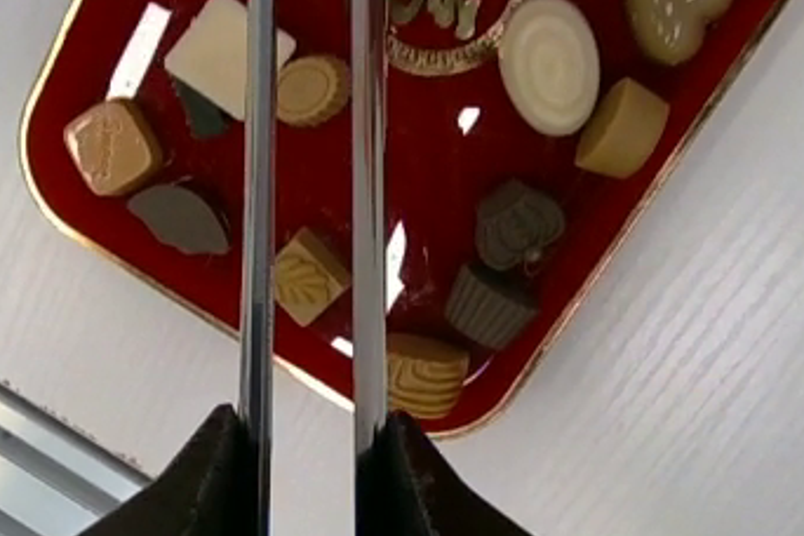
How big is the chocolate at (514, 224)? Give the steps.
Actual span ≈ 2.4 cm
Opposite edges: (482, 258), (543, 196)
Apparent span = sqrt((543 - 482)^2 + (258 - 196)^2) = 87 px
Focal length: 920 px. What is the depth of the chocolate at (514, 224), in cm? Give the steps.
Distance = focal length * actual span / apparent span = 920 * 2.4 / 87 = 25.4 cm
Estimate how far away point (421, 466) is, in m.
0.116
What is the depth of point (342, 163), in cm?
27.7
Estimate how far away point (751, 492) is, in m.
0.280
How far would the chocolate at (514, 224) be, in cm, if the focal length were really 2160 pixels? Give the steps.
Distance = focal length * actual span / apparent span = 2160 * 2.4 / 87 = 59.6 cm
